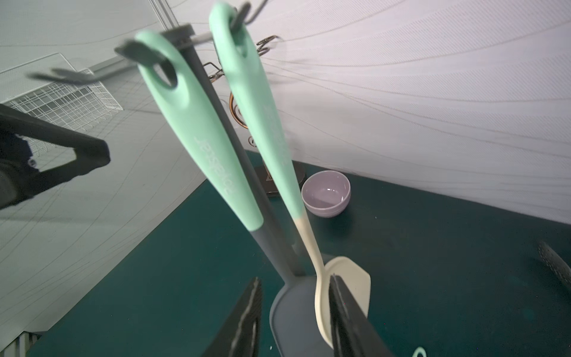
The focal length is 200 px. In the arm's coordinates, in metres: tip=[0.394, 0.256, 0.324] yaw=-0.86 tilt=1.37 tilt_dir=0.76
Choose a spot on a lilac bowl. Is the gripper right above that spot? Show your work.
Lilac bowl: at (326, 190)
Going straight down, the gripper lands: below the image
Gap right in the image ~ 0.021 m
Gap up in the image ~ 0.341 m
Image right, in the arm's axes = (cos(yaw), sin(yaw)) = (cos(-0.86), sin(-0.86)) = (0.652, -0.758)
Image up, in the arm's axes = (-sin(yaw), cos(yaw)) = (0.758, 0.652)
Move = gap right * image right + gap up * image up = 0.021 * (0.652, -0.758) + 0.341 * (0.758, 0.652) = (0.272, 0.206) m
Target = tip + move = (0.394, 0.256) + (0.272, 0.206) = (0.666, 0.462) m
Distance to move = sqrt(0.272**2 + 0.206**2) = 0.341 m
Lined up (within 0.02 m)? 0.341 >= 0.02, so no
